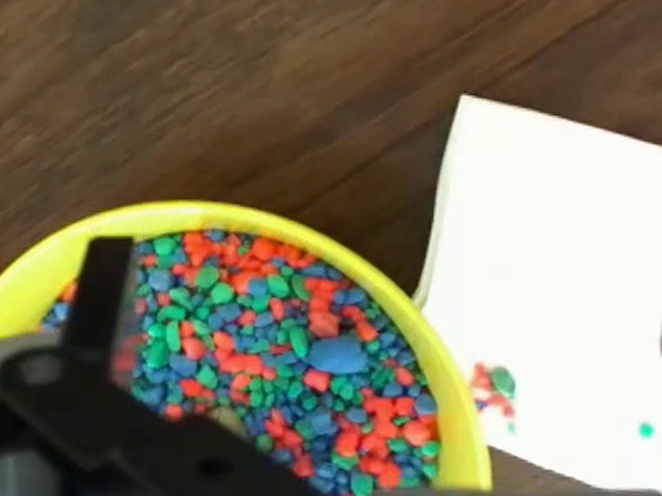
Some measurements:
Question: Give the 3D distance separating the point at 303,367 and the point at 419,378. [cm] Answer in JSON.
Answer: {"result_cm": 3.7}

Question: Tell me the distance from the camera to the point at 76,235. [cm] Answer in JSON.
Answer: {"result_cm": 29.4}

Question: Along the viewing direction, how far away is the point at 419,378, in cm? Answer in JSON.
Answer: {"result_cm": 32.4}

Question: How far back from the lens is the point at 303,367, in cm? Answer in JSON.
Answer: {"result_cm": 32.0}

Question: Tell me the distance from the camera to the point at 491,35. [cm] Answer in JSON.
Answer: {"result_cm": 32.8}

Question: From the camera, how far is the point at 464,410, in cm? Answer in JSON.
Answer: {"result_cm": 29.6}

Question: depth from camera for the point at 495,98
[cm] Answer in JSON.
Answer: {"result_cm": 33.4}

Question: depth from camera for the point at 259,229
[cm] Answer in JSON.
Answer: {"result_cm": 30.3}

